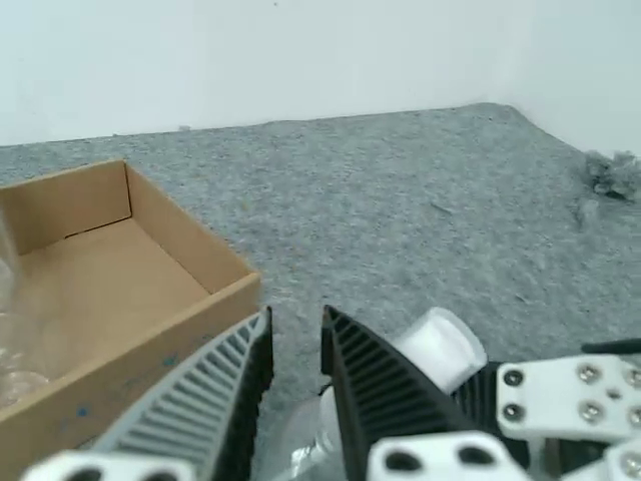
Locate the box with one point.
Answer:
(190, 256)

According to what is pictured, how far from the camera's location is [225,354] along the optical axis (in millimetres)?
107

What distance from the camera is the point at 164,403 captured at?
8.8cm

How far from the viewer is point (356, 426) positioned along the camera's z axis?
8.4cm

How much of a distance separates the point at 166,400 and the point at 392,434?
44mm

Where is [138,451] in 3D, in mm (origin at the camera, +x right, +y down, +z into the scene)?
(-28, 35, 75)

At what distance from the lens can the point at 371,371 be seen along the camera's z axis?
0.097m

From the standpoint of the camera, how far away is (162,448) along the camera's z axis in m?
0.077

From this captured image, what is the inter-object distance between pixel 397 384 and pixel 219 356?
41 mm

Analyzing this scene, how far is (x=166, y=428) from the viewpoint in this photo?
0.081m

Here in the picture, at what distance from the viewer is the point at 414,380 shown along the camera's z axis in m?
0.092

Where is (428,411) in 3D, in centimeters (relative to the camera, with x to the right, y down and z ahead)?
(2.1, 3.1, 8.3)

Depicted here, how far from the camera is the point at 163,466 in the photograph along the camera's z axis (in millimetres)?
70
